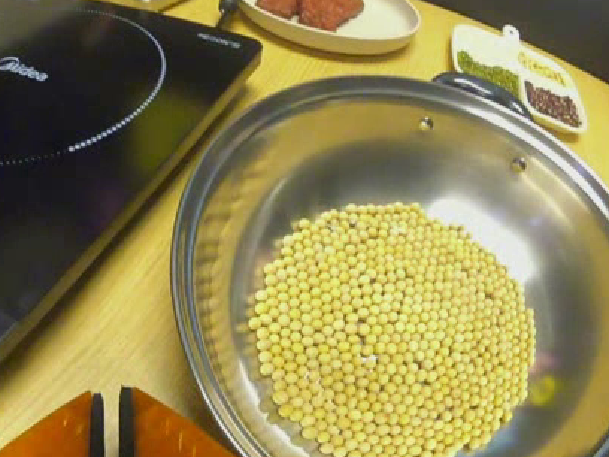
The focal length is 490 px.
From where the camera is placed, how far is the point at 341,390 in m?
0.23

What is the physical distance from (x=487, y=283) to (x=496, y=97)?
142 mm

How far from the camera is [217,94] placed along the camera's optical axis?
0.30m

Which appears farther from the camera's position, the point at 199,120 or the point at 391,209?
the point at 391,209

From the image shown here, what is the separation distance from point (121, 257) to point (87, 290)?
0.03m

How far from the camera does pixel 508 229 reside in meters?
0.32

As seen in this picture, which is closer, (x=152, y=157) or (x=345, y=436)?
(x=345, y=436)

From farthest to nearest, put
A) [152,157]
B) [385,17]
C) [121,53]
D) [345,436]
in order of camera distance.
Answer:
[385,17], [121,53], [152,157], [345,436]

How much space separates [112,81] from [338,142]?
0.15 m

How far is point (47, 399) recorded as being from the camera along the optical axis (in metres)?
0.20

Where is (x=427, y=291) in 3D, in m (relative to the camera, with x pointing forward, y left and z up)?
(0.287, -0.078, -0.043)

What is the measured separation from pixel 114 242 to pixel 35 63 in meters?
0.16

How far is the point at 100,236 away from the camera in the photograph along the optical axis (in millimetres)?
212

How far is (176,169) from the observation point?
0.30m

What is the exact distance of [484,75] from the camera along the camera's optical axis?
18.59 inches

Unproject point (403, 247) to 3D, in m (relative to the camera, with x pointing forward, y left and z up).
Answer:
(0.304, -0.065, -0.014)

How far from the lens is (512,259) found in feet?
1.03

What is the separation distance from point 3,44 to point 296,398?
346 millimetres

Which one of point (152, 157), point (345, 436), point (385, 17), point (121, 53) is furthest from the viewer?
point (385, 17)

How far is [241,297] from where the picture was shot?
0.25 meters

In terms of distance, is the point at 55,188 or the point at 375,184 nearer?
the point at 55,188

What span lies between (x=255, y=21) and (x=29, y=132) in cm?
29.6

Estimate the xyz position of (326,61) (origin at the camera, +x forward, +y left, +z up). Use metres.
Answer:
(0.442, -0.031, 0.176)
